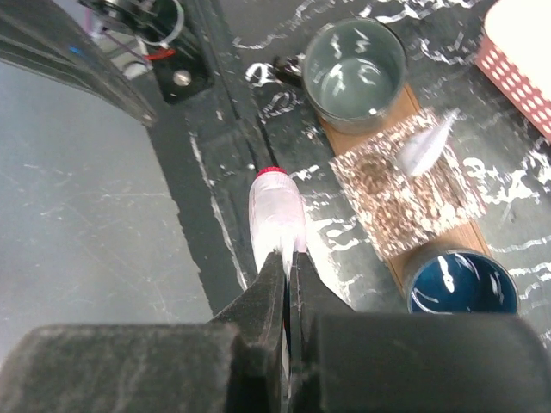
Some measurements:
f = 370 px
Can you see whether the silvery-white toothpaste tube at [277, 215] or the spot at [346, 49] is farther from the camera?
That's the spot at [346, 49].
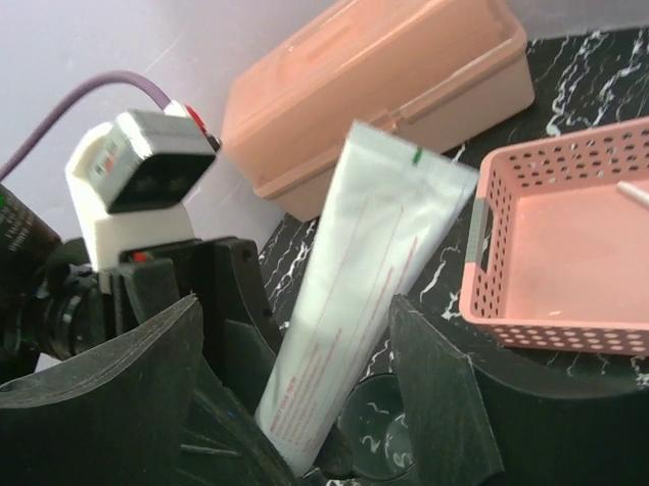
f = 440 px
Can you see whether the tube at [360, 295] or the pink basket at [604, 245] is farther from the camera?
That's the pink basket.
